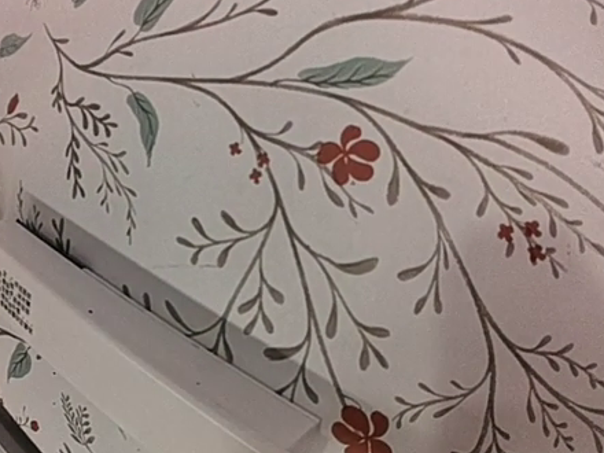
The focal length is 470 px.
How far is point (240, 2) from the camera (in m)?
0.12
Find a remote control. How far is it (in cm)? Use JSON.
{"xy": [132, 368], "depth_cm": 12.4}
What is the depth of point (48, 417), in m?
0.20
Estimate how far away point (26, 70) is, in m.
0.18
